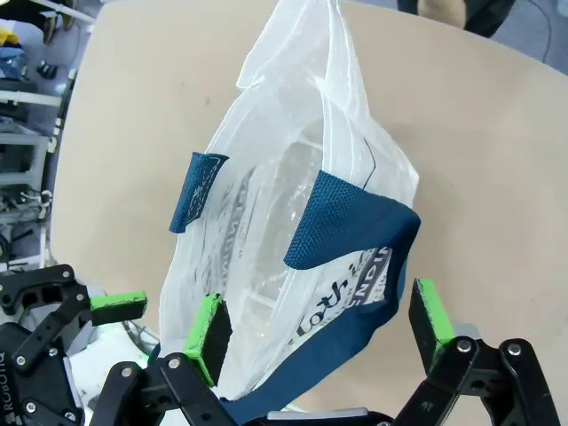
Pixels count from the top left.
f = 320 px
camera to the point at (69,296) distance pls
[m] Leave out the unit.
0.172
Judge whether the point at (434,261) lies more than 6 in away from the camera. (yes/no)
yes
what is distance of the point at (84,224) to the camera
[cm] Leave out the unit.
54.7
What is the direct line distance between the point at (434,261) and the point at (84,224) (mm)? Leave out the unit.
606
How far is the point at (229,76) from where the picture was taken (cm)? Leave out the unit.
42.9
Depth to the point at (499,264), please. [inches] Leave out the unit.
13.5
